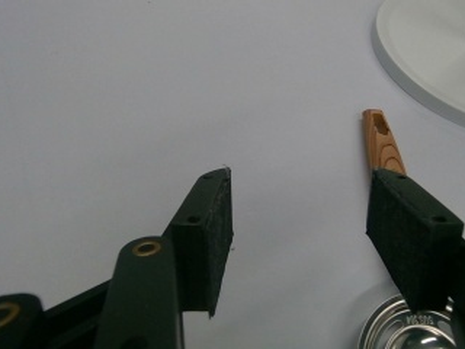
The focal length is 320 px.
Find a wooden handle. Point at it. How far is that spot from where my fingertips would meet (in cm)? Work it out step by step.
Where the fingertips would meet: at (294, 195), depth ≈ 11.4 cm
Wooden handle: at (382, 143), depth ≈ 21.4 cm
Ahead = object depth − fingertip depth = 21.4 − 11.4 = 10.0 cm
Right of the fingertips ≈ 6.9 cm
Down from the fingertips ≈ -2.9 cm
Straight-line distance = √(ahead² + right² + down²) = √(10.0² + 6.9² + (-2.9)²) = 12.5 cm
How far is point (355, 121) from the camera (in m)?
0.240
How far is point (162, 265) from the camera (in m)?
0.063
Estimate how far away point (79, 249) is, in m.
0.173
